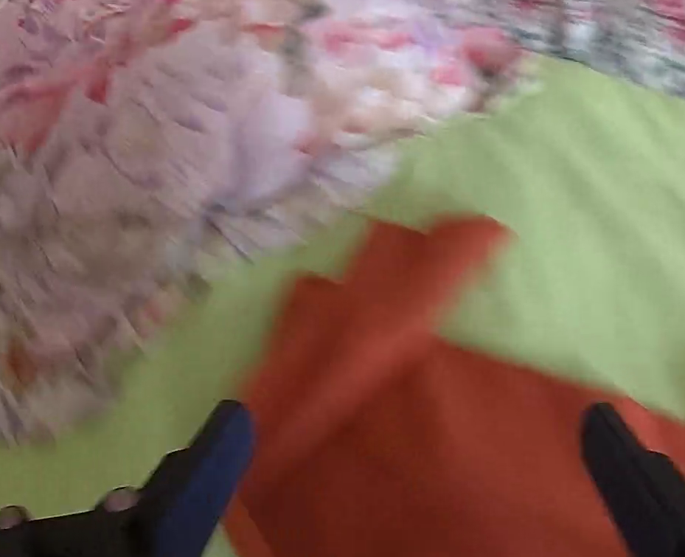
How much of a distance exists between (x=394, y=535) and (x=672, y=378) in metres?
0.170

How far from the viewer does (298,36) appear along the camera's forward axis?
0.859 ft

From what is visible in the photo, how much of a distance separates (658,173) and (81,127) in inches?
14.50

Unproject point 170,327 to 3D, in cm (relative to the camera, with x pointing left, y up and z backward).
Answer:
(10.9, -3.0, -27.1)

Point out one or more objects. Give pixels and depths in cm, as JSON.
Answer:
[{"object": "green cloth", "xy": [684, 243], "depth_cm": 22.9}, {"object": "pink floral pillow", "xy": [168, 139], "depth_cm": 24.0}]

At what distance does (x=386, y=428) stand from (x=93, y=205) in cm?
19.5

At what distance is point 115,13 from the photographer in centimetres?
21.2

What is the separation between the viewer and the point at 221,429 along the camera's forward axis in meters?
0.099

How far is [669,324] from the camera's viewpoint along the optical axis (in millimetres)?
209

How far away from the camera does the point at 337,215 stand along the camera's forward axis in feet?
0.999

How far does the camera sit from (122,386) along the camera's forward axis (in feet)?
0.815

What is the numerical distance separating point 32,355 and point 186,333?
114 mm

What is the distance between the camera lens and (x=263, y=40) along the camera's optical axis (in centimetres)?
25.3

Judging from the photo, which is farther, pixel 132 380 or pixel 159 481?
pixel 132 380

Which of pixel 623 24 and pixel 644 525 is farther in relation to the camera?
pixel 623 24

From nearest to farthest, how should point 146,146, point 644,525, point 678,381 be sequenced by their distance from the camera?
1. point 644,525
2. point 678,381
3. point 146,146

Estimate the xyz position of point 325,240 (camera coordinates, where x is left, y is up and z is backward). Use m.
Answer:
(0.011, 0.025, -0.296)

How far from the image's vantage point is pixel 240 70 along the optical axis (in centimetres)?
25.1
